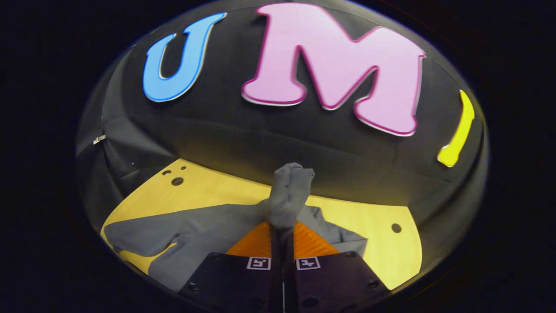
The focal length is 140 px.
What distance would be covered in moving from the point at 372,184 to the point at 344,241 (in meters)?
0.205

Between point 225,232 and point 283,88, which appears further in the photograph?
point 225,232

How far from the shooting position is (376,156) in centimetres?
27.0

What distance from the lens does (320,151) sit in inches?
11.94

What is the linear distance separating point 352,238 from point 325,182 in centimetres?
20.9

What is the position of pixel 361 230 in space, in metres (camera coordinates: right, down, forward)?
(0.259, 0.249, 0.326)

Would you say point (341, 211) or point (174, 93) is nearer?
point (174, 93)

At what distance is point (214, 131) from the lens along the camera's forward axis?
33.0cm

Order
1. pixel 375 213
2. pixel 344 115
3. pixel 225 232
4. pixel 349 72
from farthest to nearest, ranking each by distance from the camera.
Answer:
1. pixel 375 213
2. pixel 225 232
3. pixel 344 115
4. pixel 349 72

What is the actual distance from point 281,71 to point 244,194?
1.347 ft

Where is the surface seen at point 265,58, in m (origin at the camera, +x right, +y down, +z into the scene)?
(-0.024, -0.199, 0.177)

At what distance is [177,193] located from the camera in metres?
0.386

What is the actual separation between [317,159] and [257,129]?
16.2cm

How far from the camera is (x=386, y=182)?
1.059 feet

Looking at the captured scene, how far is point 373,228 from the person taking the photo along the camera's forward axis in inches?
12.80

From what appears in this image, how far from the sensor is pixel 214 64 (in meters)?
0.196

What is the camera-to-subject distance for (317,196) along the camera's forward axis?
18.14 inches

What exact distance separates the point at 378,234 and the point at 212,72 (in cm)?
67.1

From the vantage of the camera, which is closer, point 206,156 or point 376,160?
point 376,160

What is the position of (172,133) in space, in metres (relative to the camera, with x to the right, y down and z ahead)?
(-0.380, -0.108, 0.381)

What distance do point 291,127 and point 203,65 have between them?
25.7cm

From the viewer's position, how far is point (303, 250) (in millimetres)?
80

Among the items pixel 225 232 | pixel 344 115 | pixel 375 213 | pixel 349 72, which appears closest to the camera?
pixel 349 72
